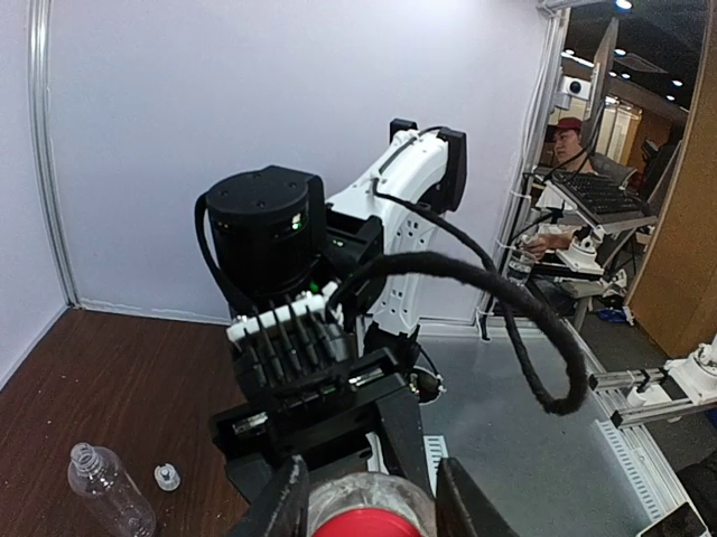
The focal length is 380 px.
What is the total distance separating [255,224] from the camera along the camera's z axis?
177 millimetres

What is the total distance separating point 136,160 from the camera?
63.0 cm

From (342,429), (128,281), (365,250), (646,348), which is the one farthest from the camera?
(646,348)

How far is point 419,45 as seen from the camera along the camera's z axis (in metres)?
0.57

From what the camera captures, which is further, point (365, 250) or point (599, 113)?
point (599, 113)

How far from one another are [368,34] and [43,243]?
2.678 ft

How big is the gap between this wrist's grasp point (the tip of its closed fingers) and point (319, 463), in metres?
0.10

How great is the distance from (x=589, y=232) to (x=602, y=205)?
2.194 feet

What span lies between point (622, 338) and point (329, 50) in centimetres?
258.5

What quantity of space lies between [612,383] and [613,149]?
443.2cm

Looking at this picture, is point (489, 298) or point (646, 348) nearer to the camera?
point (489, 298)

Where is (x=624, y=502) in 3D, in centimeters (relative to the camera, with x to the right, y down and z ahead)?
(42.4, 37.1, 45.0)

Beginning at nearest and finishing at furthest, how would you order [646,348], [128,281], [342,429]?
[342,429] < [128,281] < [646,348]

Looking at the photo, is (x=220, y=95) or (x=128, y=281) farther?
(x=128, y=281)

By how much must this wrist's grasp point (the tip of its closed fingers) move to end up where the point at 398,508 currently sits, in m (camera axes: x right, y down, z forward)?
(0.006, 0.005, -0.010)

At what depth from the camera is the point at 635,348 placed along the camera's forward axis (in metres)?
2.10

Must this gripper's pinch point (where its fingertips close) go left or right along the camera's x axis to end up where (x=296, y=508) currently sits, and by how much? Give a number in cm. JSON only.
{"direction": "left", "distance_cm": 1.8}

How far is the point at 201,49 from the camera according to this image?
1.787 ft

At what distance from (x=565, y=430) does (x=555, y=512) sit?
0.607 feet

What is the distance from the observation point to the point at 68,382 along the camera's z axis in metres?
0.53

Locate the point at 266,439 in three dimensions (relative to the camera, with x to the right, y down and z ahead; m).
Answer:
(-0.048, 0.075, 0.161)

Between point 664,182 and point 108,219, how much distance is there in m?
3.33

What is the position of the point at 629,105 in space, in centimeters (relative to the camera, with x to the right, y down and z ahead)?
(330.2, -220.2, 365.0)

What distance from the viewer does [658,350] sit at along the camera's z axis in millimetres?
2097

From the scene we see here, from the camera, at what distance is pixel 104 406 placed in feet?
1.68

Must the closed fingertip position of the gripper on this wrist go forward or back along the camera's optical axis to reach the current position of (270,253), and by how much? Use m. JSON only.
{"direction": "forward", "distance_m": 0.097}

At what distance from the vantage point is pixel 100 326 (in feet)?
2.23
